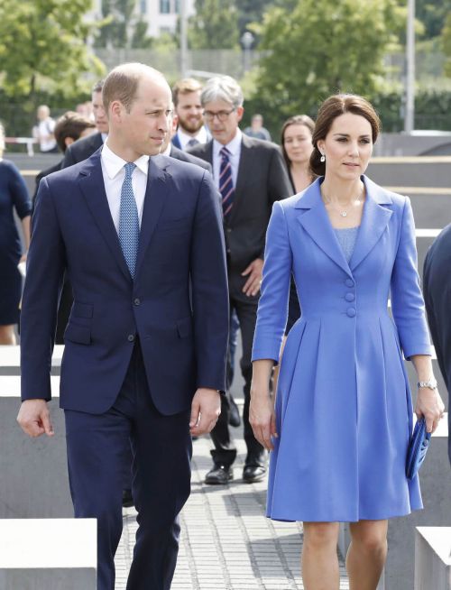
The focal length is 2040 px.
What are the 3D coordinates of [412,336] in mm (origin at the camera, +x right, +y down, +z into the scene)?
(656, 144, 7153)

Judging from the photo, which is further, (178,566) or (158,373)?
(178,566)

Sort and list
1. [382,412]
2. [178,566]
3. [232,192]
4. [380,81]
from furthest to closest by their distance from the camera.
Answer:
[380,81], [232,192], [178,566], [382,412]

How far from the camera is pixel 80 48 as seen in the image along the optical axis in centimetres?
7144

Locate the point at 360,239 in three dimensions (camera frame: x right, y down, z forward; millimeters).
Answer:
(471, -194, 7126)

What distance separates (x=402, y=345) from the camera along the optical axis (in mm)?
7212

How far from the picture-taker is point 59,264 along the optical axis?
7.17 metres

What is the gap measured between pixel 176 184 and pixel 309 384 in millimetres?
858

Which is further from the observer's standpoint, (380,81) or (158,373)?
(380,81)

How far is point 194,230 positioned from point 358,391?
823 mm

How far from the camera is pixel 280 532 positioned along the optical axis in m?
10.4

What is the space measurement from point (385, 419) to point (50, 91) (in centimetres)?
7252

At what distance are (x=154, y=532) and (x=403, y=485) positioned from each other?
3.03ft

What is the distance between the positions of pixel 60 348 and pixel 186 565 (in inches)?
93.3

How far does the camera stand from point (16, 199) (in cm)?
1489

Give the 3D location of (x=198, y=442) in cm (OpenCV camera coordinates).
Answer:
(-18, 101, 1392)

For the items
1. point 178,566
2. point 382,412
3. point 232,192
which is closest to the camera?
point 382,412

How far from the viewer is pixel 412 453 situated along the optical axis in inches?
279

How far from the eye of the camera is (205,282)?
7201 mm

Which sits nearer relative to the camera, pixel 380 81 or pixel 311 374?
pixel 311 374

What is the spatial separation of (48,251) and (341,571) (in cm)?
287

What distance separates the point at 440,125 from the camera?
7788 centimetres

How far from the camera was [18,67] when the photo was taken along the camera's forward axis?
70361 millimetres
